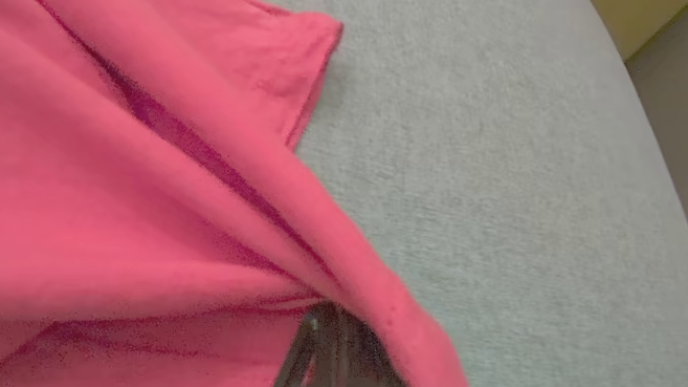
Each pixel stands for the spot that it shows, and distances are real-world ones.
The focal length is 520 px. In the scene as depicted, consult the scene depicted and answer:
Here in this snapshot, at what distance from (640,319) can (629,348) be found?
17mm

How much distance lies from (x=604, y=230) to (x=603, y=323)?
48mm

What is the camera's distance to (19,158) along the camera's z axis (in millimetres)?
111

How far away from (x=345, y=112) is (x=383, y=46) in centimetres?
4.7

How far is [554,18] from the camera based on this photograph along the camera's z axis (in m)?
0.323

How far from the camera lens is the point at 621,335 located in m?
0.200

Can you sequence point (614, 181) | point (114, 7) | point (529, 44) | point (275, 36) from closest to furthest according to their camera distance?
point (114, 7)
point (275, 36)
point (614, 181)
point (529, 44)

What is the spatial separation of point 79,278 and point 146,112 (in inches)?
1.90

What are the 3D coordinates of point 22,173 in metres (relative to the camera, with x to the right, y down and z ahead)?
(-0.069, -0.004, 0.110)

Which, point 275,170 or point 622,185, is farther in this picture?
point 622,185

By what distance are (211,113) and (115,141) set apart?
0.022 meters

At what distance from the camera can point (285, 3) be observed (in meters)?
0.213

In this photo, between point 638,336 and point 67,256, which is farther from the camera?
point 638,336

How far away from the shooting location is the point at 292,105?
0.177 metres

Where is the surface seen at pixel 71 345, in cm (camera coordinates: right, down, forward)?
(-6.1, 3.4, 11.0)

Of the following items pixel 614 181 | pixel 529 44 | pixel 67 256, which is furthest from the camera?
pixel 529 44

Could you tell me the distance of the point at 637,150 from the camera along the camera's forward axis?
0.938ft

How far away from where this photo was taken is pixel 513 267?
192 millimetres

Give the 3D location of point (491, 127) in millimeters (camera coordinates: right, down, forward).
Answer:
(63, -28, 230)

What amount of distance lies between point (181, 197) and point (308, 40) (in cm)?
9.3

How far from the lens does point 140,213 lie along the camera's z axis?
0.114m

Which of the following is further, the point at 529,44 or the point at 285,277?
the point at 529,44

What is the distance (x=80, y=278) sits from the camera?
10.0cm
